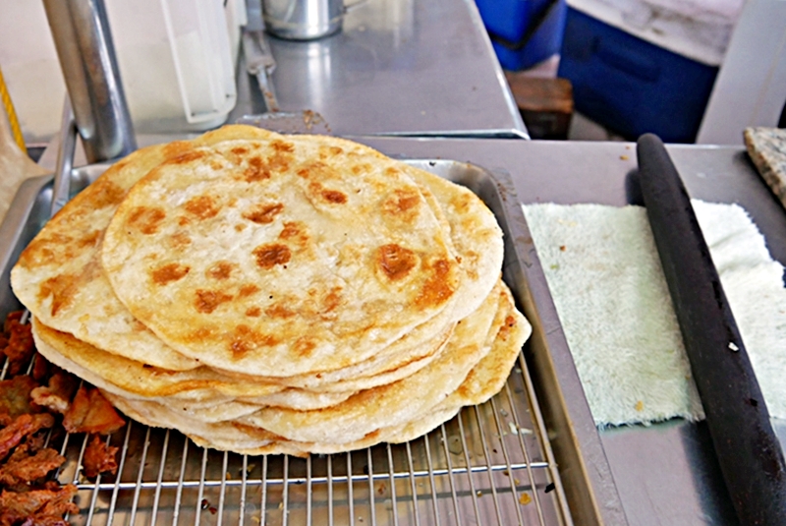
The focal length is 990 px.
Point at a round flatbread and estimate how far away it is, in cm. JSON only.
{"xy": [278, 254], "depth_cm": 63.9}
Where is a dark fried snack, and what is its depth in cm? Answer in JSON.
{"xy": [91, 414], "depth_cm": 61.7}
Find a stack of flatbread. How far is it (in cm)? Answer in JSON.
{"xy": [275, 291], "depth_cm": 61.6}
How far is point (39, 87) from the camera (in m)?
0.938
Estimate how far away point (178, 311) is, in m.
0.599
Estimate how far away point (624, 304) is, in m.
0.746
